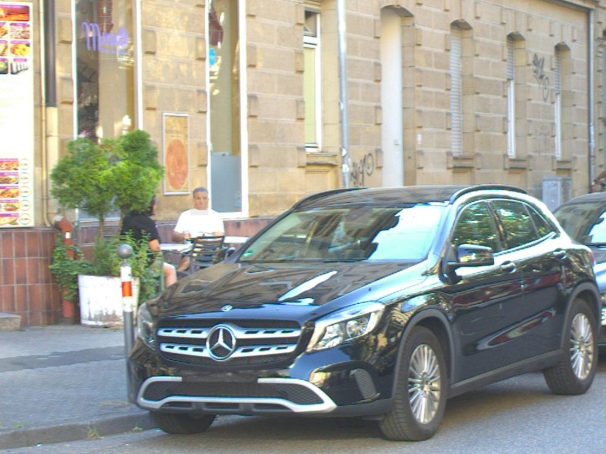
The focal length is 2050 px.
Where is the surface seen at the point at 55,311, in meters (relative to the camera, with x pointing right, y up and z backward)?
(-2.33, -0.80, -19.34)

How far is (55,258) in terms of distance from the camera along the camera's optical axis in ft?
63.5

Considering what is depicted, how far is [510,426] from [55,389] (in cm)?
357

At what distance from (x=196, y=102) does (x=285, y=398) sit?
36.1 feet

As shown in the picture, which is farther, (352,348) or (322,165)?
(322,165)

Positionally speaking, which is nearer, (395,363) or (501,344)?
(395,363)

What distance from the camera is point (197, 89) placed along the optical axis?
73.7 feet

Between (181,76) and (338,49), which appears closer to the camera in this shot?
(181,76)

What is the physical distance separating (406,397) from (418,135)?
59.2 ft

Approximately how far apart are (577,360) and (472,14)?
57.4 feet

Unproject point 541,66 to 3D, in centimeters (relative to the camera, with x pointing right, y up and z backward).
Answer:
(405, 270, -3456)

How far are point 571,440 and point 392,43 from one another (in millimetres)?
16302

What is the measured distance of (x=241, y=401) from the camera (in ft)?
38.4

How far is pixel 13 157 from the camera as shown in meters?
19.2

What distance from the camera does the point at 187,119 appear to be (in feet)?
72.8

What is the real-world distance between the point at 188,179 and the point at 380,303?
10662 mm

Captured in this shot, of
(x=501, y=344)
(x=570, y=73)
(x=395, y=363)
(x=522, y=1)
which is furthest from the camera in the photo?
(x=570, y=73)

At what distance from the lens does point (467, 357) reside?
1231 centimetres

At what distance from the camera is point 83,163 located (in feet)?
62.8

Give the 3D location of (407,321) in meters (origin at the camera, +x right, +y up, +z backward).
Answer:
(0.60, -0.54, -11.74)

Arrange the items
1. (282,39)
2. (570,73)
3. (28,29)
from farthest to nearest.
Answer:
(570,73), (282,39), (28,29)

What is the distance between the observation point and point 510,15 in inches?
1289

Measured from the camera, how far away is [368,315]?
11629 mm
